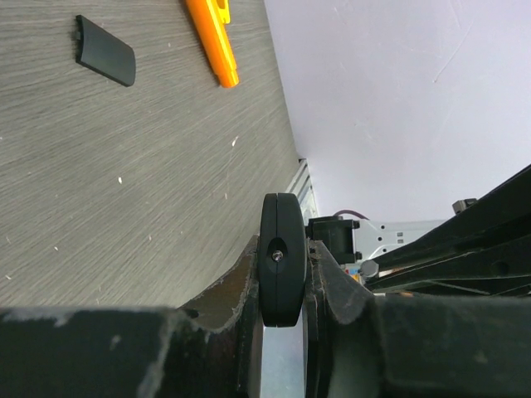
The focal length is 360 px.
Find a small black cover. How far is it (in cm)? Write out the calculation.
Position in the image: (105, 54)
Edges: (78, 38), (135, 74)
Size in pixels = sqrt((135 - 78)^2 + (74 - 38)^2) = 67 px
Physical size: about 5.4 cm
Depth = focal length * physical size / size in pixels = 360 * 5.4 / 67 = 29.0 cm
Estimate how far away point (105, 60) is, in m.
0.296
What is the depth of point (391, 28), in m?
0.697
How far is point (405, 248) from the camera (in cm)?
22.5
